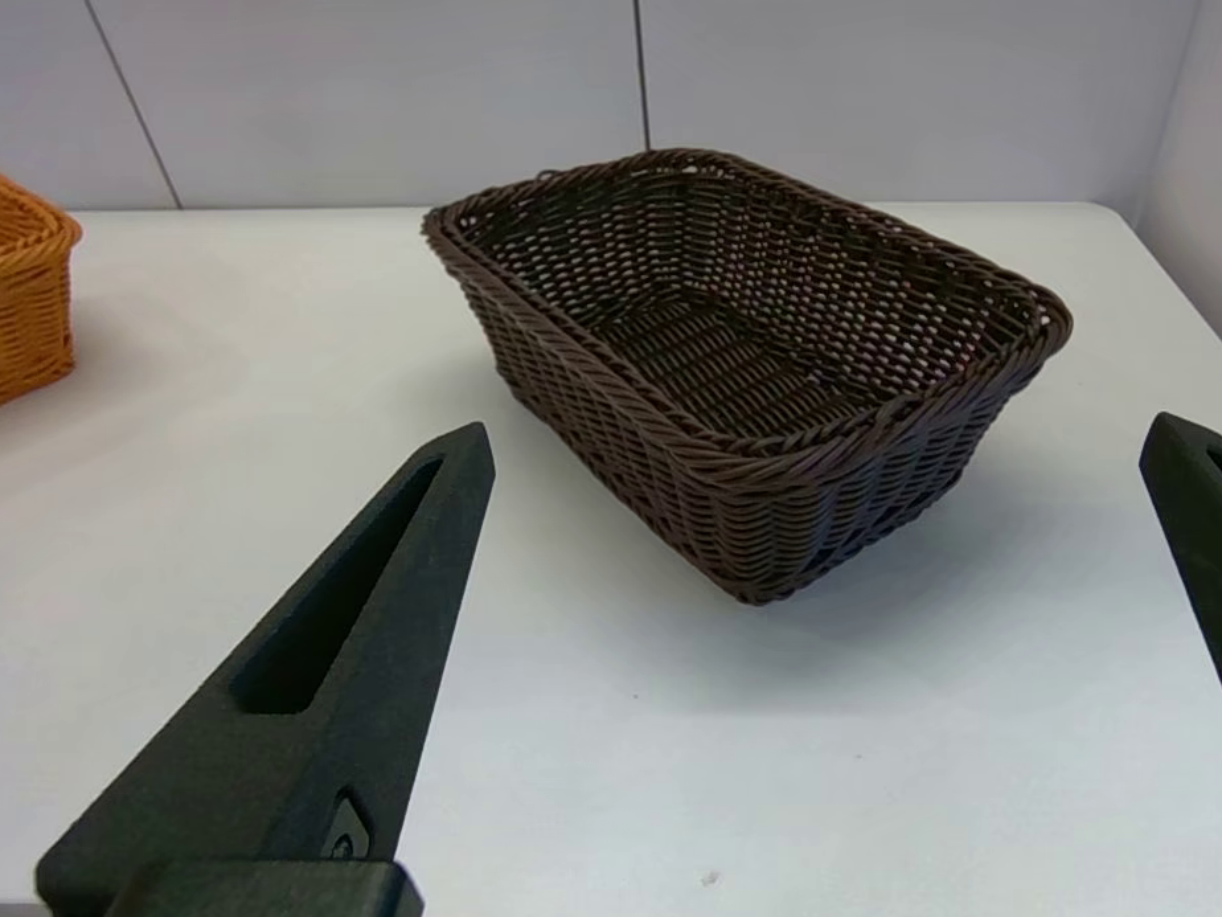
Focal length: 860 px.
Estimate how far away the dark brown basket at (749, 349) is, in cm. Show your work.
Real size ~ 19.4 cm
Opposite edges: (590, 469), (824, 190)
Apparent size = sqrt((824 - 590)**2 + (469 - 190)**2) = 364 px
Distance = focal length * real size / apparent size = 860 * 19.4 / 364 = 45.8 cm
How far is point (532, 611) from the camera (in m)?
0.367
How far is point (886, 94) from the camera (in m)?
0.650
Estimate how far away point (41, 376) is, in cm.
51.4
